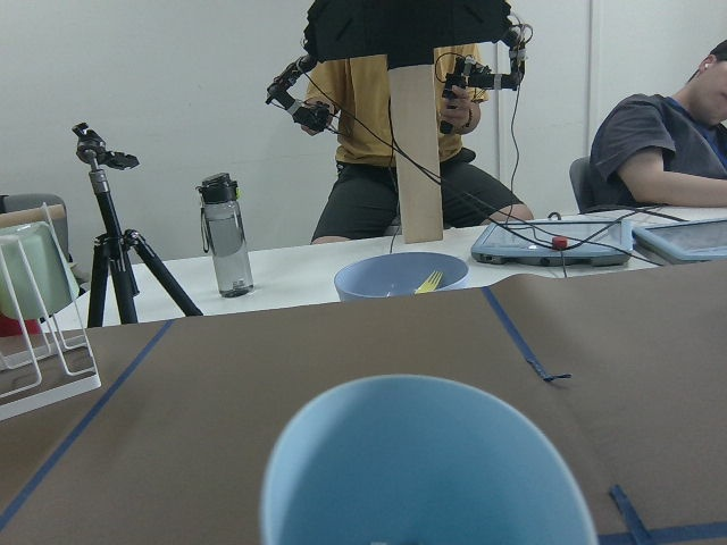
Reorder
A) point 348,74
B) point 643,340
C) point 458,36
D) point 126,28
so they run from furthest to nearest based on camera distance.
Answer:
point 126,28 → point 348,74 → point 458,36 → point 643,340

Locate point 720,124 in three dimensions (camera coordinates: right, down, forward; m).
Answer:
(1.016, -0.431, 1.496)

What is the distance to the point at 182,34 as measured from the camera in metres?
2.239

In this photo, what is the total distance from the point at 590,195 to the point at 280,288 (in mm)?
974

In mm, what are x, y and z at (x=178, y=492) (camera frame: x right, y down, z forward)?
(-129, 151, 367)

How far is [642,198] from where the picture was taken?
135.6 cm

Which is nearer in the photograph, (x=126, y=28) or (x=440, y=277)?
(x=440, y=277)

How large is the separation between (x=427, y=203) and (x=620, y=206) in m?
0.554

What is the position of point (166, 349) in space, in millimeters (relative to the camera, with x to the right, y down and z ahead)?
(-222, 83, 593)

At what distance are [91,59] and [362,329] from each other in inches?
88.70

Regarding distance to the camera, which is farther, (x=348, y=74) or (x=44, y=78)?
(x=44, y=78)

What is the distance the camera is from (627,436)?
368mm

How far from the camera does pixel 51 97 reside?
2.282 m

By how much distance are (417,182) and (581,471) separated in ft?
3.044

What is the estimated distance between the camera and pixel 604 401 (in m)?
0.411

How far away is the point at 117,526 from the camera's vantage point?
341 mm

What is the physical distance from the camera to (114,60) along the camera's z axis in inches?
88.69

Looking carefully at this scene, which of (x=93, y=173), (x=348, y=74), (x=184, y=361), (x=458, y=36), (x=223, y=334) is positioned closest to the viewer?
(x=184, y=361)

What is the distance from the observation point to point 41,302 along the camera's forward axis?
0.516 m

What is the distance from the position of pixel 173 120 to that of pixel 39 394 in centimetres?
208.4

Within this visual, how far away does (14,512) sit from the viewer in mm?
364

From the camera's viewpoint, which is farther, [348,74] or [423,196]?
[348,74]

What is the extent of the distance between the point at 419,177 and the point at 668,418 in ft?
2.905
